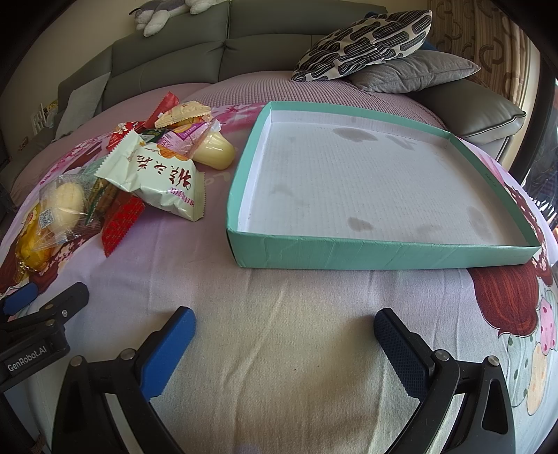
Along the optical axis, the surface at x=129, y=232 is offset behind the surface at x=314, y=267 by 3 centimetres.
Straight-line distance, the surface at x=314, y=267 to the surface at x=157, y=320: 9 centimetres.
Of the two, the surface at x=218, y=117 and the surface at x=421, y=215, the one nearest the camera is the surface at x=421, y=215.
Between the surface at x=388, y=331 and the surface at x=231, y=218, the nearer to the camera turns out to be the surface at x=388, y=331.
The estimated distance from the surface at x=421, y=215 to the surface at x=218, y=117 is 31 centimetres.
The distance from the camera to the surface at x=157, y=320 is 10 centimetres.
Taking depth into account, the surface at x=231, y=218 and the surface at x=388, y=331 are 9 centimetres apart.
